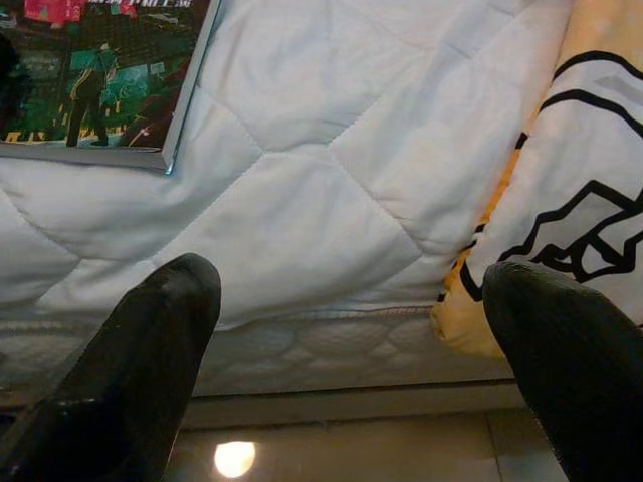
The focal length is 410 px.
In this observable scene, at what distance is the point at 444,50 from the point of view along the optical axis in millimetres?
252

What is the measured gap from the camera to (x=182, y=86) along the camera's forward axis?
22.5 cm

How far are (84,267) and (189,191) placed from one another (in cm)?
7.2

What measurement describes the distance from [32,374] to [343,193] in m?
0.28

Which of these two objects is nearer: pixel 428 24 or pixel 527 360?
pixel 527 360

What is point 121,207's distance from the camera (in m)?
0.22

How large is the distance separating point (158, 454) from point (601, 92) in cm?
26.7

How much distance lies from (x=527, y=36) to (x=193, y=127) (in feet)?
0.71

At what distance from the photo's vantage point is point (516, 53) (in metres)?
0.25

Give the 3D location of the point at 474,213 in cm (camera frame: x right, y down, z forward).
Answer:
(8.9, -1.6, 23.4)

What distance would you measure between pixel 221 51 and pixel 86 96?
3.16 inches

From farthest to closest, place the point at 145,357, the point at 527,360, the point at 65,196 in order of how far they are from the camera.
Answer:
the point at 65,196
the point at 527,360
the point at 145,357

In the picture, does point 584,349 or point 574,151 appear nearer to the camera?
point 584,349

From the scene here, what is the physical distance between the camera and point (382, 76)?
24.3 centimetres

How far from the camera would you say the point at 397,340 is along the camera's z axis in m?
0.31

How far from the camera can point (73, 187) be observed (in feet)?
0.70

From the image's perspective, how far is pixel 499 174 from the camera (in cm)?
23.2

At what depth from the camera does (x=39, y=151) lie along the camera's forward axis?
0.21 metres

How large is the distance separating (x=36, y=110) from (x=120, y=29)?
6.8 cm

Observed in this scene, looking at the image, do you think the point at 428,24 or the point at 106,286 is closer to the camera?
the point at 106,286

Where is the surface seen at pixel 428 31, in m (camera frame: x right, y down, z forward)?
(0.068, -0.135, 0.257)

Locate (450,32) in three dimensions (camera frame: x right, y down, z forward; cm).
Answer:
(8.3, -13.4, 25.7)

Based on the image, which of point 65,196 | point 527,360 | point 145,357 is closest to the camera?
point 145,357
